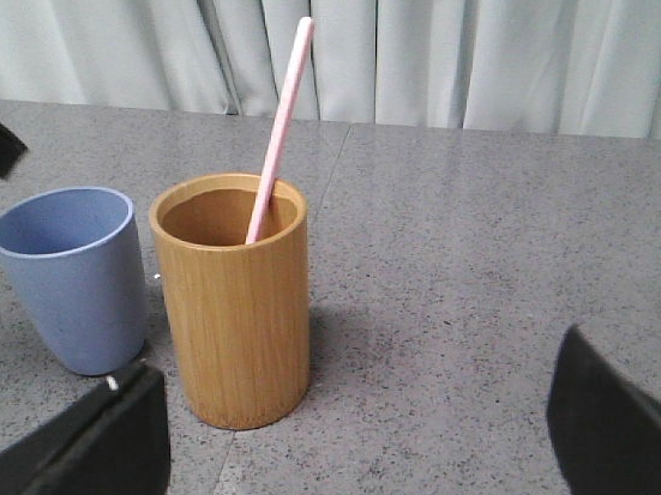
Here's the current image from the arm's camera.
point-to-point distance the pale pink chopstick at pixel (277, 133)–point (530, 438): 9 inches
point-to-point distance the bamboo cylinder at pixel (233, 307)–the blue cup at pixel (74, 277): 4 inches
point-to-point distance point (557, 206)–point (462, 257): 5 inches
point-to-point distance point (420, 180)–point (424, 92): 6 inches
point-to-point distance point (306, 415)–point (420, 229): 9 inches
the pale pink chopstick at pixel (277, 133) depth value: 13 inches
